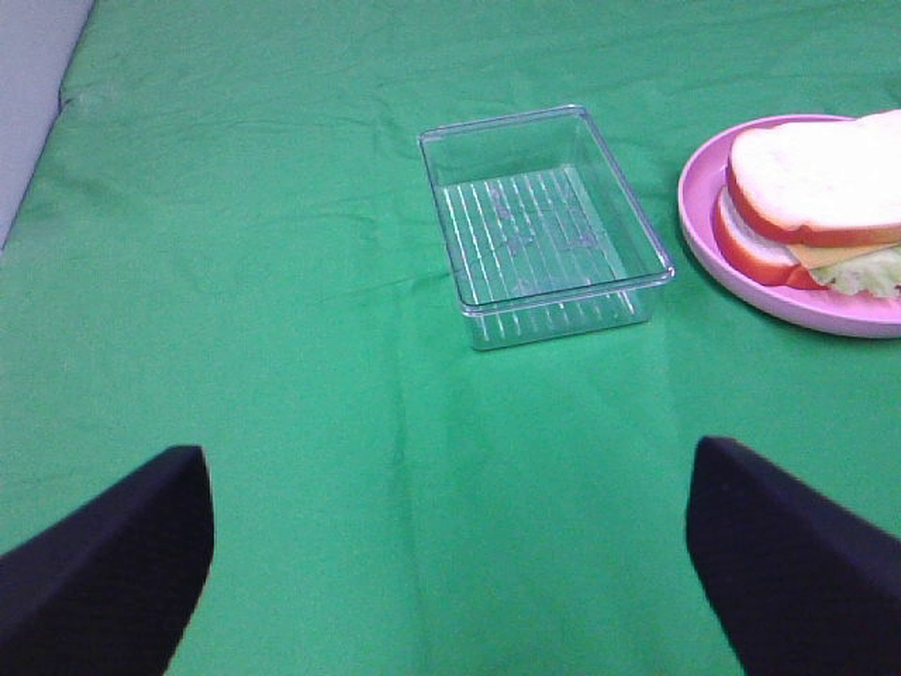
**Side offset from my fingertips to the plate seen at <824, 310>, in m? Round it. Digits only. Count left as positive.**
-0.23

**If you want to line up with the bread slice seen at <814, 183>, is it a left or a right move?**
right

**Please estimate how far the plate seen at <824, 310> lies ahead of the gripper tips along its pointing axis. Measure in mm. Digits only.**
289

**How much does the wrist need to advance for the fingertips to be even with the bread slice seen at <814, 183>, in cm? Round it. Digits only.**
34

